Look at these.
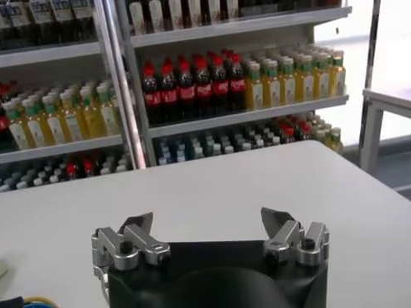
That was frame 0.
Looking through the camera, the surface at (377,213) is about 414 mm away.
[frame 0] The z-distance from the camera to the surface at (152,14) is 1038 mm.
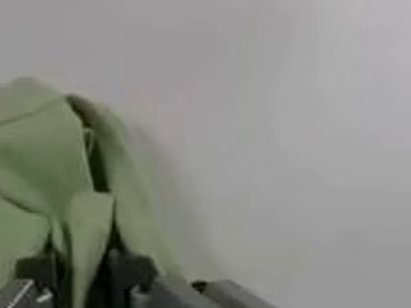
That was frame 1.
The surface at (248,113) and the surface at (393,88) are 85 mm apart.
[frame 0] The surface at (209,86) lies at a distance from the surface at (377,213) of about 841 mm.
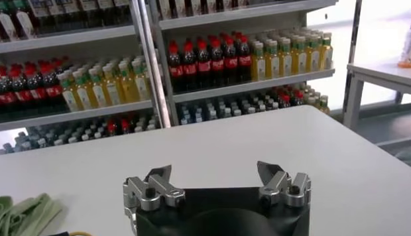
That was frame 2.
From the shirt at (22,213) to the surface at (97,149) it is 214 mm.
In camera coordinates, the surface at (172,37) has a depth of 1327 mm.
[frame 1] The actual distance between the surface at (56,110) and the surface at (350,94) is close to 178 mm.
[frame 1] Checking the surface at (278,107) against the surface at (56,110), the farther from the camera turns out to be the surface at (278,107).
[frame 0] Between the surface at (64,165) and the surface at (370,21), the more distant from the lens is the surface at (64,165).
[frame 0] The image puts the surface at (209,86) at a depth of 1132 mm.
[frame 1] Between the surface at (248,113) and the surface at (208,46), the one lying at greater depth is the surface at (208,46).
